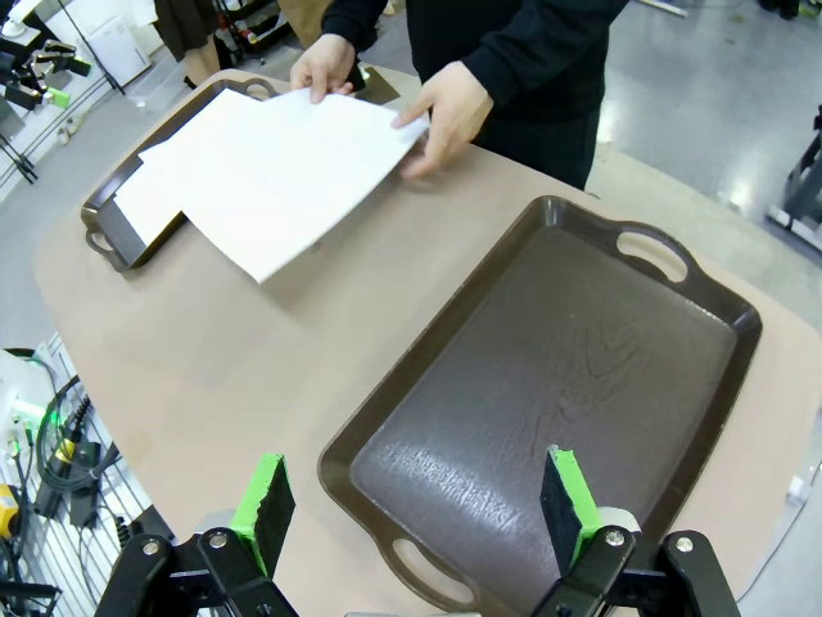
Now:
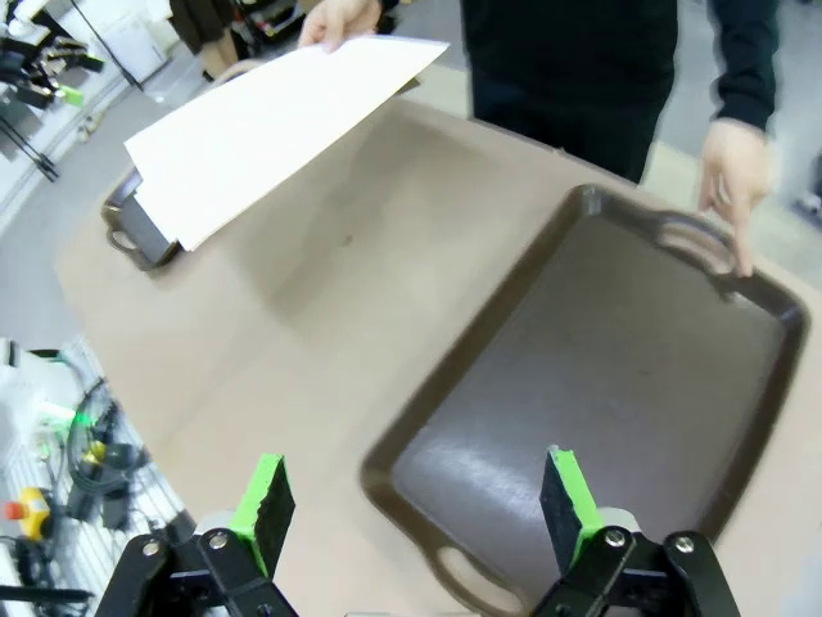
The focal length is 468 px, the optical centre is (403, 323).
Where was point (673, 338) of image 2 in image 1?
[625, 342]
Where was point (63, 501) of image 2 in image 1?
[31, 499]
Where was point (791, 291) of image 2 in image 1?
[744, 300]
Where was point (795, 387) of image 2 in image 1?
[747, 390]
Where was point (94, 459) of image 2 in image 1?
[63, 457]
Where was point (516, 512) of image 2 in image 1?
[469, 506]
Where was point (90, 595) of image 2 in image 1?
[57, 591]
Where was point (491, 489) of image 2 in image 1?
[444, 483]
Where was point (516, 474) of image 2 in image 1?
[468, 470]
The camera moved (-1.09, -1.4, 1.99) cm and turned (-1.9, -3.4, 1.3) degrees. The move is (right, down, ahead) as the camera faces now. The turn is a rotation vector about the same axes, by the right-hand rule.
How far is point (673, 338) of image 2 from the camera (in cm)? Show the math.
Match in image 1: (625, 342)
Lens distortion: too large to triangulate
Depth ≈ 37.1 cm
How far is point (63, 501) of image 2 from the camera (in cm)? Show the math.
Match in image 1: (31, 499)
Lens distortion: too large to triangulate
Depth ≈ 66.1 cm
